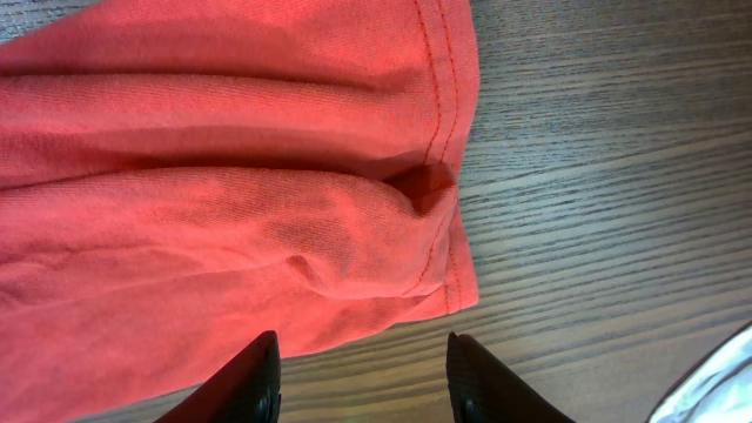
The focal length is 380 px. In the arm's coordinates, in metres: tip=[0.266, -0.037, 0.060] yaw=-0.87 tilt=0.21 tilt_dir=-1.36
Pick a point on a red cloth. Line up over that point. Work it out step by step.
Red cloth: at (233, 131)
Going straight down, the gripper lands at: (351, 254)
Gap right in the image ≈ -0.035 m
Gap up in the image ≈ 0.040 m
Image right, in the arm's axes = (cos(yaw), sin(yaw)) = (cos(-0.87), sin(-0.87)) = (0.645, -0.764)
Image up, in the arm's axes = (-sin(yaw), cos(yaw)) = (0.764, 0.645)
Move = gap right × image right + gap up × image up = -0.035 × (0.645, -0.764) + 0.040 × (0.764, 0.645) = (0.008, 0.053) m
Target = tip + move = (0.266, -0.037) + (0.008, 0.053) = (0.274, 0.016) m
Distance to move = √(0.008² + 0.053²) = 0.054 m
Already lined up (within 0.02 m)? 0.054 ≥ 0.02, so no
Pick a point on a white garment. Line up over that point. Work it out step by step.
White garment: at (711, 400)
Going straight down, the gripper lands at: (351, 254)
Gap right in the image ≈ 0.265 m
Gap up in the image ≈ -0.182 m
Image right, in the arm's axes = (cos(yaw), sin(yaw)) = (cos(-0.87), sin(-0.87)) = (0.645, -0.764)
Image up, in the arm's axes = (-sin(yaw), cos(yaw)) = (0.764, 0.645)
Move = gap right × image right + gap up × image up = 0.265 × (0.645, -0.764) + (-0.182) × (0.764, 0.645) = (0.032, -0.320) m
Target = tip + move = (0.266, -0.037) + (0.032, -0.320) = (0.298, -0.357) m
Distance to move = √(0.032² + (-0.320)²) = 0.322 m
Already lined up (within 0.02 m)? 0.322 ≥ 0.02, so no
